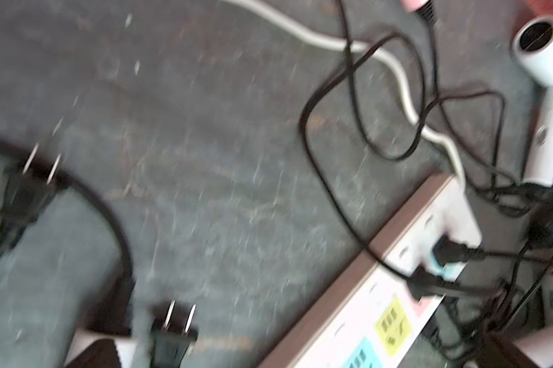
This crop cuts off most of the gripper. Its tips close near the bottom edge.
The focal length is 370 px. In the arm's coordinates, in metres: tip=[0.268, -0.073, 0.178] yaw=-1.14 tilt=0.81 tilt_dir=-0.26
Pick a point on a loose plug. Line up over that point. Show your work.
Loose plug: at (169, 343)
Where the gripper would land: (152, 260)
Offset right in the picture ≈ 0.007 m
Offset up in the picture ≈ -0.044 m
Picture right, in the arm's axes = (cos(yaw), sin(yaw)) = (cos(-1.14), sin(-1.14)) = (0.418, -0.909)
Picture up, in the arm's axes = (-sin(yaw), cos(yaw)) = (0.909, 0.418)
Move = offset right · picture right + offset up · picture up = 0.007 · (0.418, -0.909) + (-0.044) · (0.909, 0.418) = (-0.037, -0.025) m
Target = tip + move = (0.268, -0.073) + (-0.037, -0.025) = (0.231, -0.098) m
Distance to move = √((-0.037)² + (-0.025)²) = 0.045 m
Lined up before moving (within 0.02 m)? 0.045 ≥ 0.02, so no
